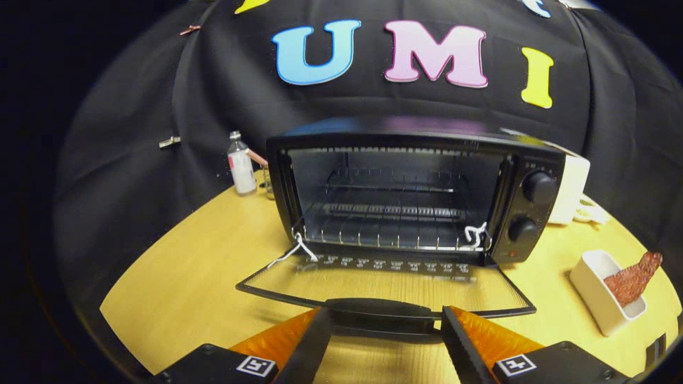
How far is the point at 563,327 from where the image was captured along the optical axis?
111mm

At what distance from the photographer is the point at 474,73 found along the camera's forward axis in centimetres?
59.9

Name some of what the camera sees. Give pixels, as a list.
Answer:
- wooden table (189, 286)
- white rectangular dish (596, 293)

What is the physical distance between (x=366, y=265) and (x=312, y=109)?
66.6 cm

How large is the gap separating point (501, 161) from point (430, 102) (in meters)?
0.592

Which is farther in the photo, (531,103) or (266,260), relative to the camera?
(531,103)

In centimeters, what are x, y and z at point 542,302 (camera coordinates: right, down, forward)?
(22.7, 14.2, 15.8)

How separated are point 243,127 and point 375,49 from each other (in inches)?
22.36

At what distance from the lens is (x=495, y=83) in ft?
1.946

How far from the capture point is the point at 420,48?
61.0cm

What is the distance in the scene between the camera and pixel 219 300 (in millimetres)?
223

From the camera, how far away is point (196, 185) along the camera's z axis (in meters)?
0.833

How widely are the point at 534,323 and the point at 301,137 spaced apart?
1.116 ft

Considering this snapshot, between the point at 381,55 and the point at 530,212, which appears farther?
the point at 381,55

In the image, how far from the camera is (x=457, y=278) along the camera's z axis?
238mm

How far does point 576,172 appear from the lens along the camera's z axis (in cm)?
24.7

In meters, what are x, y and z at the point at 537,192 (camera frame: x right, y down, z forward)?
(0.196, -0.007, 0.172)

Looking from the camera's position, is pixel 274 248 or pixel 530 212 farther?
pixel 274 248
